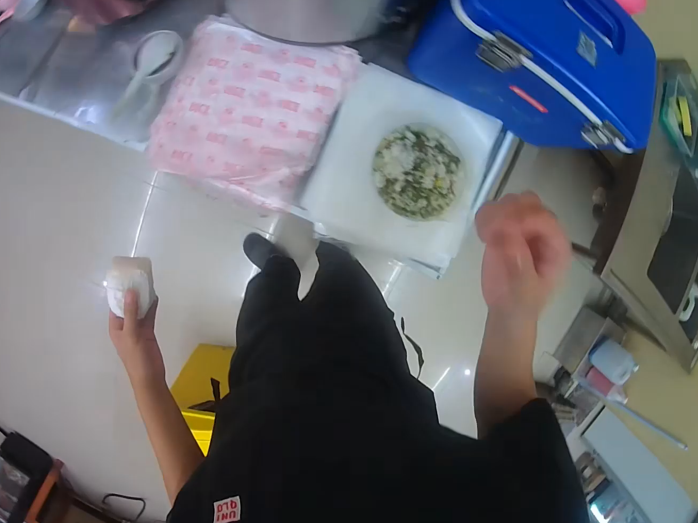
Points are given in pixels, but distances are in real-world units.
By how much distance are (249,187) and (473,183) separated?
1.253 ft

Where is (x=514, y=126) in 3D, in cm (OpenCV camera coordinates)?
(29.5, -24.2, 49.7)

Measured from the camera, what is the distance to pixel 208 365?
1.265 meters

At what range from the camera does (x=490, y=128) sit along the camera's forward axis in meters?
0.506

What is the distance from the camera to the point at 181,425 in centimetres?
37.6

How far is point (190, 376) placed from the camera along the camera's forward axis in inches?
47.61

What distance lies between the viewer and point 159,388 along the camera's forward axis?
14.51 inches

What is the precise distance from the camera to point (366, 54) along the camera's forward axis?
47.4 centimetres

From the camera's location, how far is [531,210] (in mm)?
195

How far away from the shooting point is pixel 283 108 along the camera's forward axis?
0.480m

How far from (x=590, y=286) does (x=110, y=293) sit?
2362mm

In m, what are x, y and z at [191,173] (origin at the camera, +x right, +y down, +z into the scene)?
(-0.251, -0.142, 0.468)

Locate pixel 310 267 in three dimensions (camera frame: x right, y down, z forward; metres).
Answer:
(-0.166, 0.027, 1.395)

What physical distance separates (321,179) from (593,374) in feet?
7.472

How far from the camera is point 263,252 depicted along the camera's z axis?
56.06 inches
